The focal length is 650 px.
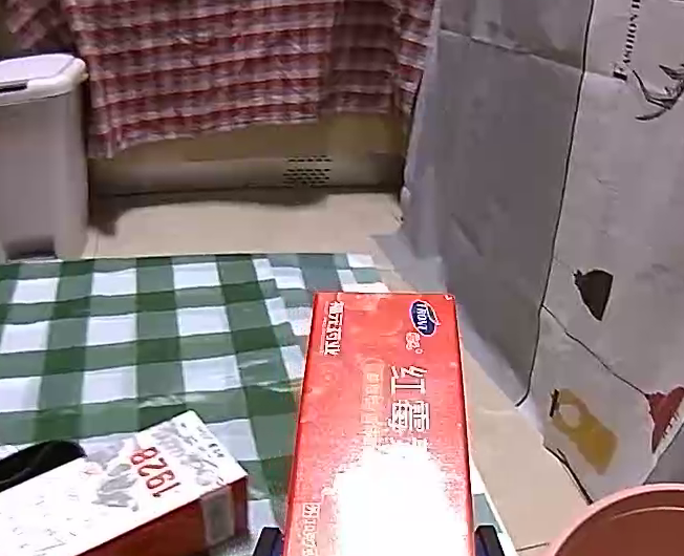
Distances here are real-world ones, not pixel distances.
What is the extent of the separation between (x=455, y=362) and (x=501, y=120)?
0.794 metres

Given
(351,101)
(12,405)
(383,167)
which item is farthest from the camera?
(383,167)

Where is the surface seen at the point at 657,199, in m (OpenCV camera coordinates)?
(0.301, -0.084, 0.571)

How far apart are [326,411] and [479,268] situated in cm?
85.2

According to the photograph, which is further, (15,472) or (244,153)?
(244,153)

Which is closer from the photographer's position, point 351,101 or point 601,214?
point 601,214

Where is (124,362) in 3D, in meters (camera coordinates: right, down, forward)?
(-0.132, 0.048, 0.374)

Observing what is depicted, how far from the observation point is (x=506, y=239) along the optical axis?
0.871 meters

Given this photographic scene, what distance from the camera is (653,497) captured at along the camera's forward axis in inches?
14.14

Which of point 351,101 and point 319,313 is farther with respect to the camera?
point 351,101

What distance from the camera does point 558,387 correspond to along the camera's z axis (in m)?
0.756

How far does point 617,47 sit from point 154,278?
0.500m

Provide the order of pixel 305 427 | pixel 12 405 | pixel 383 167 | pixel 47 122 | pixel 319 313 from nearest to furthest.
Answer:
pixel 305 427
pixel 319 313
pixel 12 405
pixel 47 122
pixel 383 167

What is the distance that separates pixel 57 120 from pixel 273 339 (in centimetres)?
70.5

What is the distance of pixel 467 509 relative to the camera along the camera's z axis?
107mm

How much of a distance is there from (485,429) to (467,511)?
2.404ft

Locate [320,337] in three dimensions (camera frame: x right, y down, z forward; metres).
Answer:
(-0.005, 0.013, 0.143)

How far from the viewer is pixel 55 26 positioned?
1.018 meters

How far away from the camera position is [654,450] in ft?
1.935

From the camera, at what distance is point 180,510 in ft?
0.795

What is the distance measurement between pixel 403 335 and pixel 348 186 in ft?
4.220

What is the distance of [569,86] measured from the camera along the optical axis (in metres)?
0.690

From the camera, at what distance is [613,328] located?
64.9 centimetres
